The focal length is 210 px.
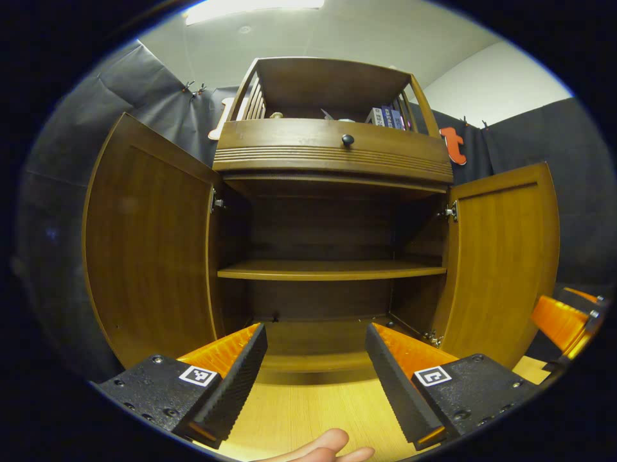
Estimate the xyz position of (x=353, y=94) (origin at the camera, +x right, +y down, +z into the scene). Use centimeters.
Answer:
(16.9, -62.3, 63.3)

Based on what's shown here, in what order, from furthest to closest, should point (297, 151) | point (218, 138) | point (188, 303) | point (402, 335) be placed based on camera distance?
point (218, 138)
point (297, 151)
point (188, 303)
point (402, 335)

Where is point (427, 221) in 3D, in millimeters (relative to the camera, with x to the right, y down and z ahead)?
(322, -30, 493)

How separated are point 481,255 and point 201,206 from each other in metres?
0.532

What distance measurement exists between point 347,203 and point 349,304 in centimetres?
43.2

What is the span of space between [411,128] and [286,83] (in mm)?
498

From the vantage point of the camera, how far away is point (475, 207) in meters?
0.308

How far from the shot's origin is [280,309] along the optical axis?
73.6 centimetres

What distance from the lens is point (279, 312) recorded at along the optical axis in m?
0.736

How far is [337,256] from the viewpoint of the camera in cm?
69.8

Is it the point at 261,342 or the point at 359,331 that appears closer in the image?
the point at 261,342

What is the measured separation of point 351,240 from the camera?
2.286ft

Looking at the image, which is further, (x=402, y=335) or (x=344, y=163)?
(x=344, y=163)

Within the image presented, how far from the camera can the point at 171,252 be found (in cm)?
24.4

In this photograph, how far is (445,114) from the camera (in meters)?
0.797

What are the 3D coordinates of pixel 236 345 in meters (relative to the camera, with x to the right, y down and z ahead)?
(-0.046, 0.081, 0.104)

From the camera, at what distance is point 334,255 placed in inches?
27.50

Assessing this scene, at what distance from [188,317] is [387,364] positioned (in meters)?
0.309

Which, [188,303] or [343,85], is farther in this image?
[343,85]

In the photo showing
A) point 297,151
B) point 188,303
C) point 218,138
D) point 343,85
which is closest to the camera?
point 188,303

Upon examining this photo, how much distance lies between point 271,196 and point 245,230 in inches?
5.59

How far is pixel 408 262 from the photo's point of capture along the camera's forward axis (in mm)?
566

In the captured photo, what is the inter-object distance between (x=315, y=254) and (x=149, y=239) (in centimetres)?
55.4
